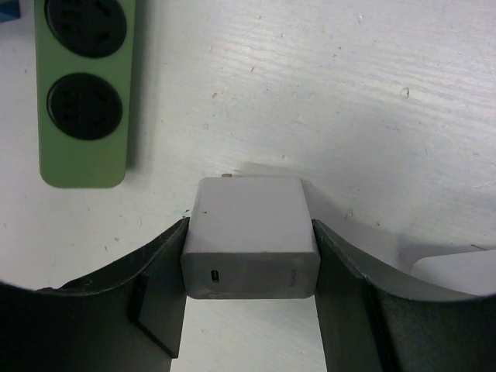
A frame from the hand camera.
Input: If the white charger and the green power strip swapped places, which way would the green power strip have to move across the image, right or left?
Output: right
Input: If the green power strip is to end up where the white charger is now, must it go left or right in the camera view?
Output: right
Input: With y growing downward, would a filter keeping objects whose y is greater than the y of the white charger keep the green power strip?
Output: no
